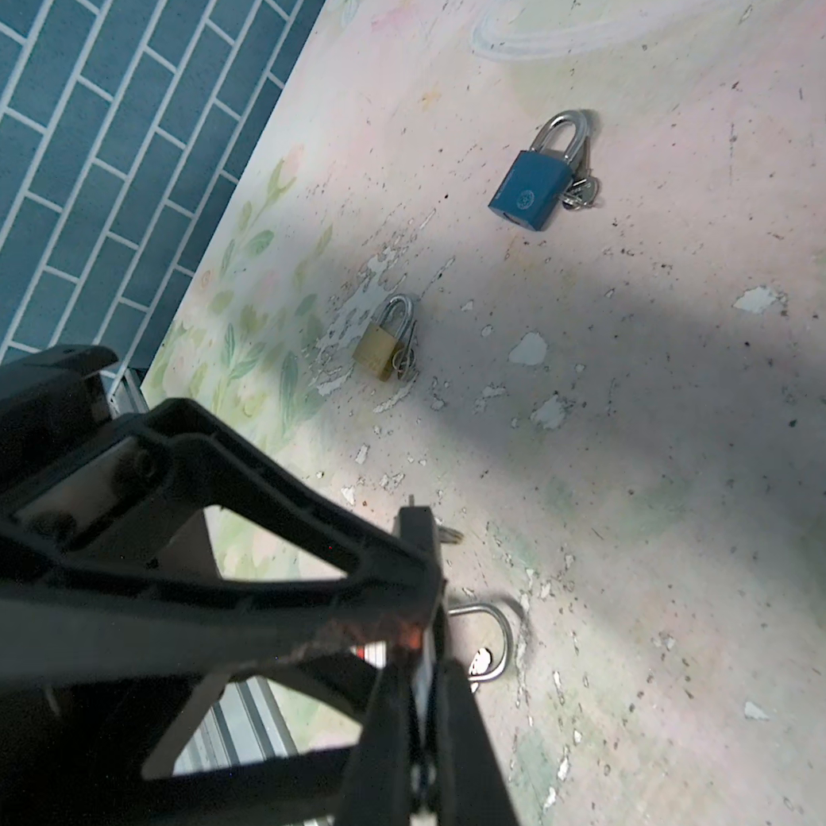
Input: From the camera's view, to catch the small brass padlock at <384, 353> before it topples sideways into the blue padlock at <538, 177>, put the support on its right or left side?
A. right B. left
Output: A.
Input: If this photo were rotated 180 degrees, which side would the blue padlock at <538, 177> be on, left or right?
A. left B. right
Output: A.
